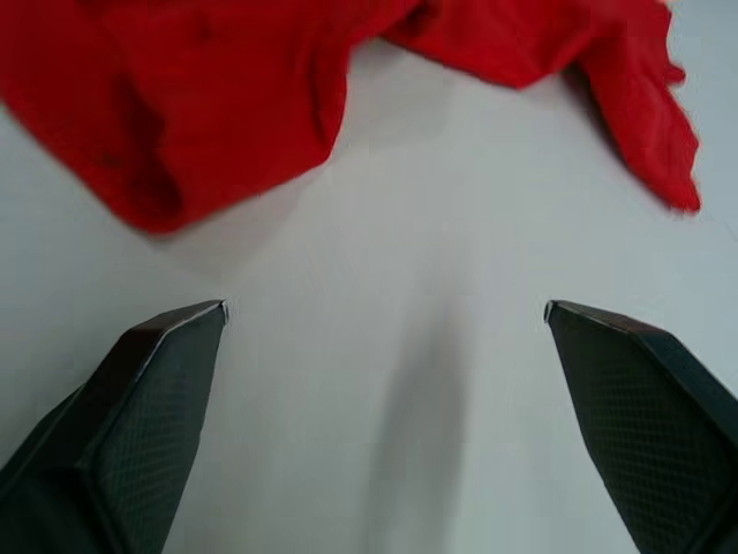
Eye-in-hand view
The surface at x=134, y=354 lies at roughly 0.067 meters from the camera.
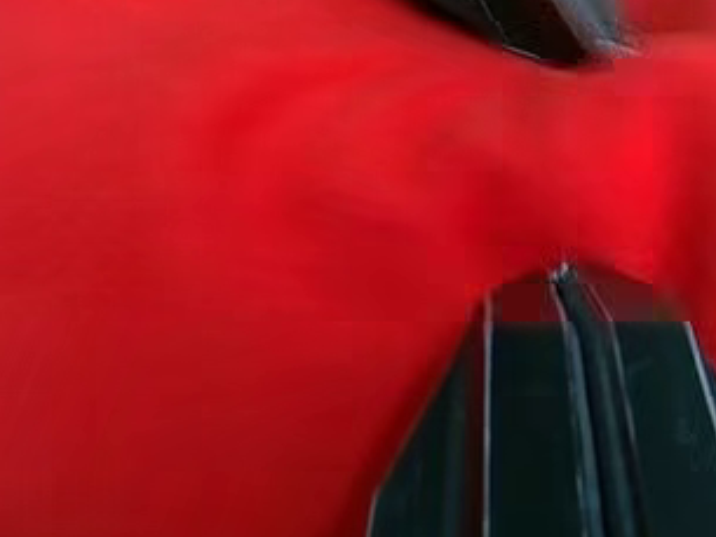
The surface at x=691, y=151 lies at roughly 0.097 meters from the camera.
